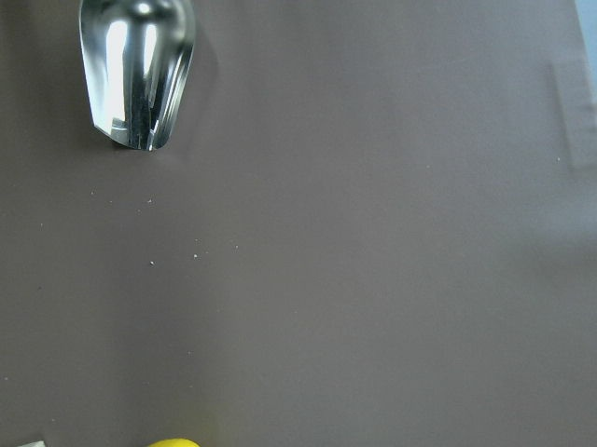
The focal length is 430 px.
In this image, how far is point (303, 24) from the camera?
382mm

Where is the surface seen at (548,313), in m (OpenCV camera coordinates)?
(0.218, 0.080, 0.378)

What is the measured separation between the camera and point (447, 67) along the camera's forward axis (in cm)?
37.9

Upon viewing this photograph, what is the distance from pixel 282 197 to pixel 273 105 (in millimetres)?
82

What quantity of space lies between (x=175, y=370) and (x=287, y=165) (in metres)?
0.21

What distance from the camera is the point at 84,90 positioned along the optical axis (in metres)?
0.39

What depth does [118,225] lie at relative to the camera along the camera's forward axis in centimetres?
38.7

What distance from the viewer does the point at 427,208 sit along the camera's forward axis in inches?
14.97

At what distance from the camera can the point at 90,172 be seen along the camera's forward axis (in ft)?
1.27

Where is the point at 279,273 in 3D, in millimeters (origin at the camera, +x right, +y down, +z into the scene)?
(-18, 46, 384)

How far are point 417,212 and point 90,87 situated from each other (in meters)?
0.30

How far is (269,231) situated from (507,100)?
0.24 m

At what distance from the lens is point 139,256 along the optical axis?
38.7 cm

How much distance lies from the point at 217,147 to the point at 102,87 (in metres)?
0.11

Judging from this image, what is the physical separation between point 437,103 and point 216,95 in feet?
0.64

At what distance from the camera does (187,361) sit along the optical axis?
387 millimetres

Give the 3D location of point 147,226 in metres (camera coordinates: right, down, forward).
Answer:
(-0.136, 0.004, 0.387)

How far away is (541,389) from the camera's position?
0.38m
